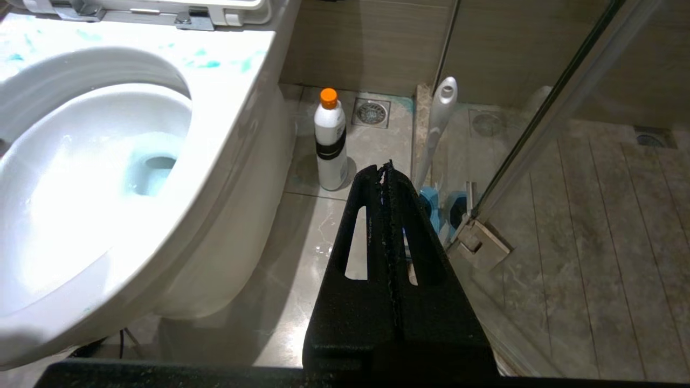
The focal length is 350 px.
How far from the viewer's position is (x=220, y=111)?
433 millimetres

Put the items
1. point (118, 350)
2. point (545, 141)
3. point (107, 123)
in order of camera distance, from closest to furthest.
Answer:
point (545, 141)
point (107, 123)
point (118, 350)

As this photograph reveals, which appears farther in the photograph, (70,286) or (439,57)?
(439,57)

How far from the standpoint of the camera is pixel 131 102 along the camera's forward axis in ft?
1.82

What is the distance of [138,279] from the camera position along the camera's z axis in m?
0.33

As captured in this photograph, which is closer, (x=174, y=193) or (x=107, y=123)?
(x=174, y=193)

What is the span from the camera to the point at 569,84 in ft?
0.81

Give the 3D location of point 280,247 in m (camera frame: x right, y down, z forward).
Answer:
(-0.149, 0.121, 0.779)

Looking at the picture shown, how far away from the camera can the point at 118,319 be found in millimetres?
368

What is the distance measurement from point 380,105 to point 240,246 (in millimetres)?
569

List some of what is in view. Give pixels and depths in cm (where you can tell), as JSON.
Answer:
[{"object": "bowl", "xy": [231, 107], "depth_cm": 43.6}, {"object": "orange cap", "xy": [329, 98], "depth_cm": 63.7}, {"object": "glass door hinge", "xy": [476, 242]}, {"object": "brush", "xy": [440, 119], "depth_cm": 42.1}]

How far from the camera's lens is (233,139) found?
1.424 feet

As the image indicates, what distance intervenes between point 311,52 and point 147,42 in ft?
1.69

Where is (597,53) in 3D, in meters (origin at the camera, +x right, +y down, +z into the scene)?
(0.161, -0.089, 0.224)

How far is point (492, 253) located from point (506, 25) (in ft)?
1.81

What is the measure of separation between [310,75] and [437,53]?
362mm

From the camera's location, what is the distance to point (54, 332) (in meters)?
0.30

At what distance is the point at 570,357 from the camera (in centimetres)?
64.9
